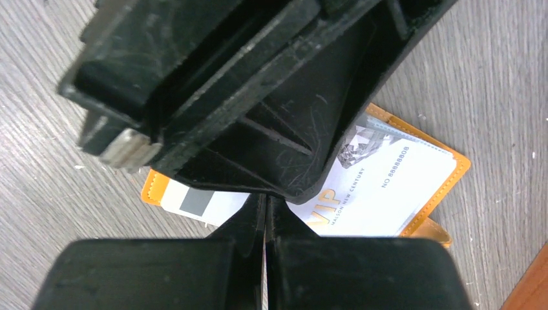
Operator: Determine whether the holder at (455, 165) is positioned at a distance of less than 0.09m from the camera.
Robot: No
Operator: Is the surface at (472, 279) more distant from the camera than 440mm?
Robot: No
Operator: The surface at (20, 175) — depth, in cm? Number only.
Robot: 15.3
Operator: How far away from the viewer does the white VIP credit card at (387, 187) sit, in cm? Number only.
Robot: 14.8
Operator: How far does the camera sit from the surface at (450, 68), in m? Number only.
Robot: 0.139
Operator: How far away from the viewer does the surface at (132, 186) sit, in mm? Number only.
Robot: 159
